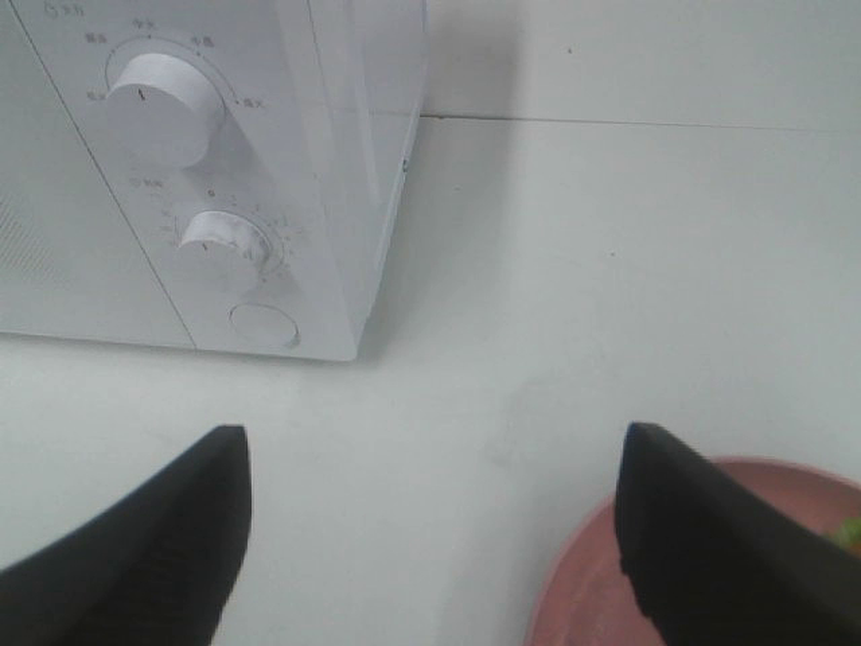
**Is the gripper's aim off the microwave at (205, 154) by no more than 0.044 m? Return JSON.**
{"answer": false}

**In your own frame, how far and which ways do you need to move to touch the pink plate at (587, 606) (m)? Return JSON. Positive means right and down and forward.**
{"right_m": 0.069, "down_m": 0.155, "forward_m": 0.121}

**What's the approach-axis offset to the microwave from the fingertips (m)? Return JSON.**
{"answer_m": 0.150}

